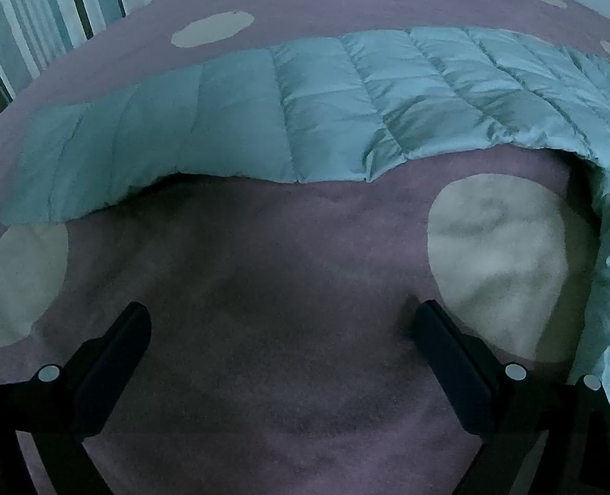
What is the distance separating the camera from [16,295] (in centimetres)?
12.0

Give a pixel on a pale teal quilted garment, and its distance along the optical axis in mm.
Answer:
[336,109], 147 mm

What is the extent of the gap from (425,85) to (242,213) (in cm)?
12.0

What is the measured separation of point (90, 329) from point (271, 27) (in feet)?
0.953

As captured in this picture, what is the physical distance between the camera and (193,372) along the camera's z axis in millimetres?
101

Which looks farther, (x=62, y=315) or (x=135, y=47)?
(x=135, y=47)

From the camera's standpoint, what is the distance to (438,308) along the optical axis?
9.3cm

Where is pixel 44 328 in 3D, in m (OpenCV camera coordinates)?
(-0.122, 0.042, 0.110)

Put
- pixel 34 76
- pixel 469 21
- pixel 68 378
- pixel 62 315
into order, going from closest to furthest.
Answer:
1. pixel 68 378
2. pixel 62 315
3. pixel 469 21
4. pixel 34 76

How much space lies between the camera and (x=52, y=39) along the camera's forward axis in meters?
0.344

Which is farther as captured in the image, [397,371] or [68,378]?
[397,371]

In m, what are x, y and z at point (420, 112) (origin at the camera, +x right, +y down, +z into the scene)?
(0.057, -0.064, 0.138)

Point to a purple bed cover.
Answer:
[273,296]

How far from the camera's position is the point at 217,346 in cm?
10.5

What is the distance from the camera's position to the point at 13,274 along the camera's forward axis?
0.128 m

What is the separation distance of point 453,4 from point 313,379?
0.404 metres

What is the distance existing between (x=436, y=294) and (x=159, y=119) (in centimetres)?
16.6

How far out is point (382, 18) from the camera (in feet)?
0.792

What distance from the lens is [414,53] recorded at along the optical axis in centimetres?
16.8
